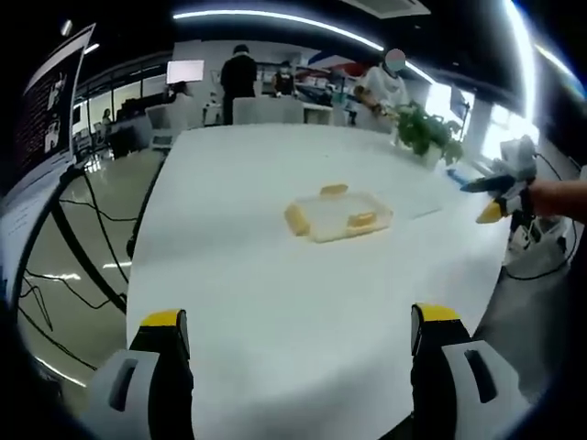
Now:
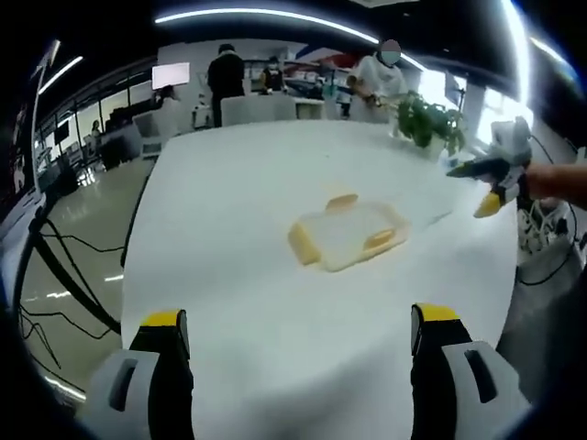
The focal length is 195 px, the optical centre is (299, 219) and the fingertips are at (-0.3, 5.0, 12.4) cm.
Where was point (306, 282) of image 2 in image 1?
[295, 251]
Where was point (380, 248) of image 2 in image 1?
[364, 229]
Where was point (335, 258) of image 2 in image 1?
[323, 233]
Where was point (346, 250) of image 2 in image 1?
[333, 227]
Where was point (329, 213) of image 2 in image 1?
[323, 198]
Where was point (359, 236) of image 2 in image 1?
[344, 216]
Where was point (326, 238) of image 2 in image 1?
[317, 216]
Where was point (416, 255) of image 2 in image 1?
[399, 240]
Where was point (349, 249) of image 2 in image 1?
[336, 227]
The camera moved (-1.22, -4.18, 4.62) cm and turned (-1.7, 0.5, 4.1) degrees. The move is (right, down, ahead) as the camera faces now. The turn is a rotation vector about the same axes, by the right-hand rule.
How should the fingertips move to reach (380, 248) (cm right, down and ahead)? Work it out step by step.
Same point in image 1: (364, 229)
Lens distortion: too large to triangulate
Estimated depth ≈ 25.5 cm
Right of the camera ≈ 11.3 cm
Down from the camera ≈ 4.1 cm
Offset = (right, down, depth) - fingertips = (11.3, 4.1, 25.5) - (-0.3, 5.0, 12.4) = (11.6, -0.9, 13.1) cm
Would closing now pinch that exact spot? no
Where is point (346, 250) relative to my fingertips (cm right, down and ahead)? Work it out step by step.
Same point in image 1: (333, 227)
Lens distortion: small
Without the rotation = (333, 227) rotated by (1.7, -0.5, -4.1) degrees = (332, 219)
Disparity in y = 219 - 250 = -31 px
Pixels from centre = 219 - 219 = 0 px
Depth = (focal length * move down - pixels from centre * move ahead) / disparity = (195 * (-4.18) - 0 * 4.62) / (-31) = (-815.1 - 0) / (-31) = -815.1 / (-31) = 26.3 cm
Right of the camera ≈ 6.5 cm
Down from the camera ≈ 4.3 cm
Offset = (right, down, depth) - fingertips = (6.5, 4.3, 26.3) - (-0.3, 5.0, 12.4) = (6.8, -0.7, 13.9) cm
Would closing now pinch that exact spot? no
